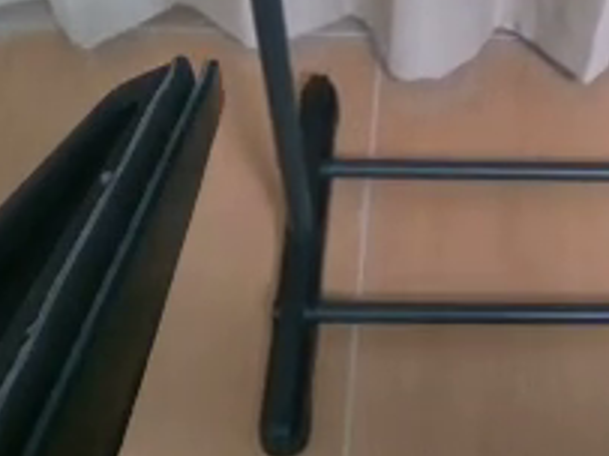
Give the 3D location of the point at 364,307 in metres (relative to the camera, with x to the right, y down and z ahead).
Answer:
(0.058, 0.072, 0.930)

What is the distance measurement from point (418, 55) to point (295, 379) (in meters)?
0.368

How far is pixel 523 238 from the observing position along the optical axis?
0.964 meters

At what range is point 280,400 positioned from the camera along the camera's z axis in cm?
87.5

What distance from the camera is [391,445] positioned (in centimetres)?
86.3

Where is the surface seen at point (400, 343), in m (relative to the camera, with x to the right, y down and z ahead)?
(0.090, 0.105, 0.918)

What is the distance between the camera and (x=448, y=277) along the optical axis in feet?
3.120

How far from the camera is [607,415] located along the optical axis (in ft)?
2.785

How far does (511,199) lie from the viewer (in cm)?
99.2

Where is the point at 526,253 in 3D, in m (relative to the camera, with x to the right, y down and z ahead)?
(0.218, 0.025, 0.955)

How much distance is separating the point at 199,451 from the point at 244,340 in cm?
10.8

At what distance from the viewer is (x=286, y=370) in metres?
0.888

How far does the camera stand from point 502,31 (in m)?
1.109

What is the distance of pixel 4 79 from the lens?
1.179 m
